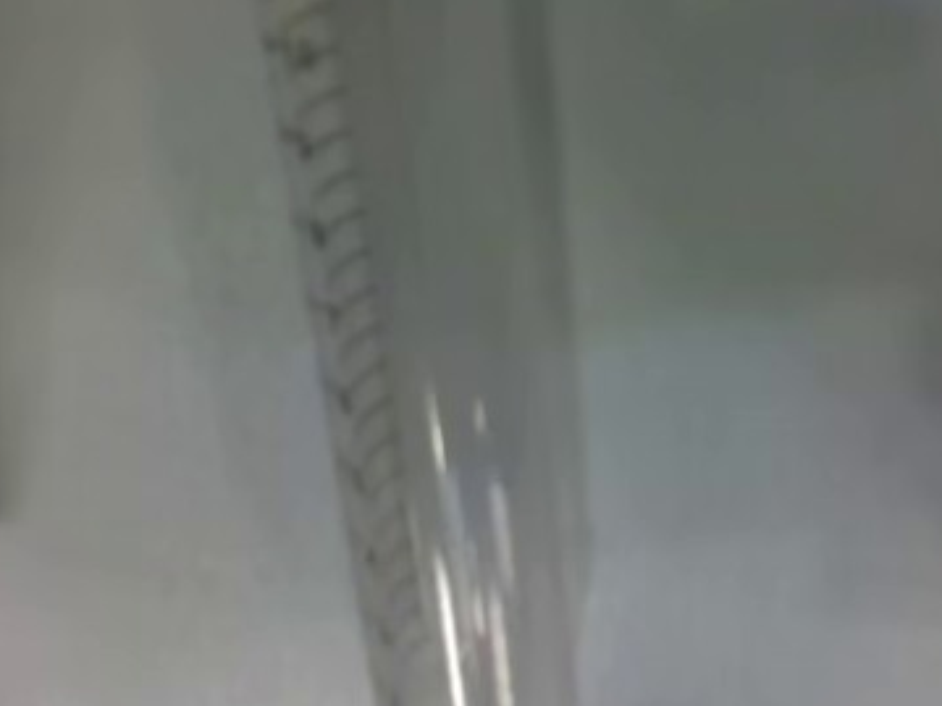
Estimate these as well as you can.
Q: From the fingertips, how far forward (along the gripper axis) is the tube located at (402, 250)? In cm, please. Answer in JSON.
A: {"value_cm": 0.8}
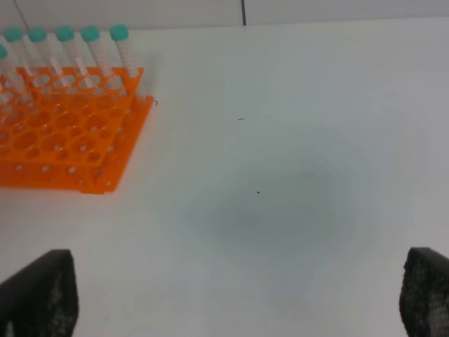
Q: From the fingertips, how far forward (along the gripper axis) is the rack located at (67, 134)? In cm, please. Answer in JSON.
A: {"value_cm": 36.6}
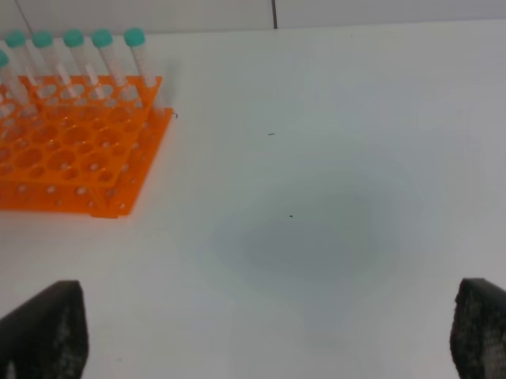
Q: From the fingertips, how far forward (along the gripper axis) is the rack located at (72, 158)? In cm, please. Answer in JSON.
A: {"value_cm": 36.2}
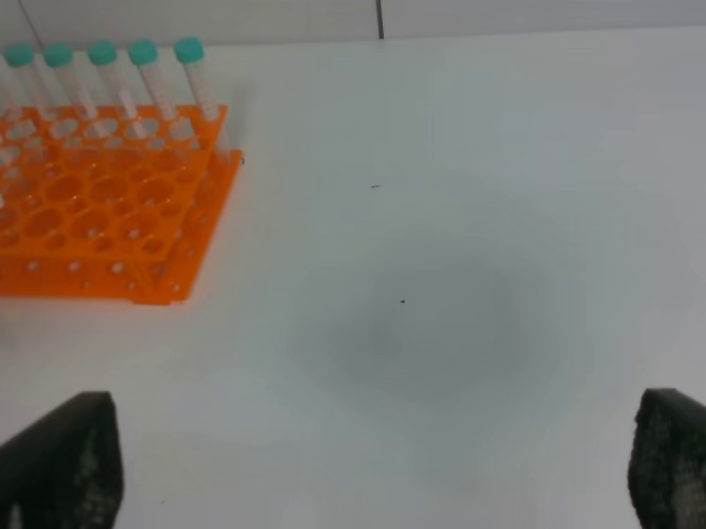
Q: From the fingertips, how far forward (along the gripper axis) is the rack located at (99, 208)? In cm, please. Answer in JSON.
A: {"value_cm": 36.7}
